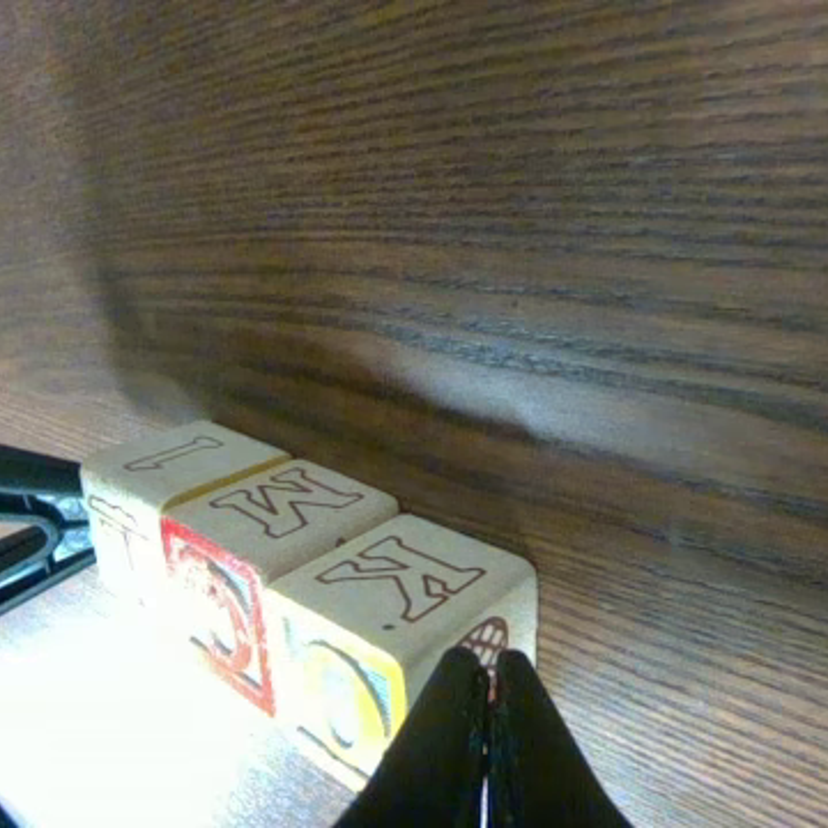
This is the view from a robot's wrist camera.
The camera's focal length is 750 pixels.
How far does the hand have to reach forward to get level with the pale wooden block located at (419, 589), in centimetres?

1.7 centimetres.

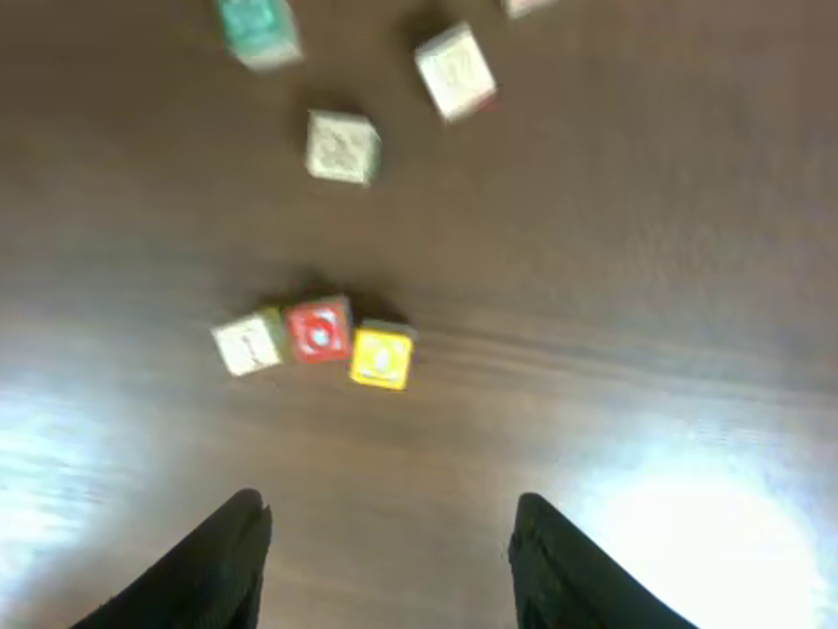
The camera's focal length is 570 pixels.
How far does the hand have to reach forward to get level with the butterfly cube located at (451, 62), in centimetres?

22.9 centimetres.

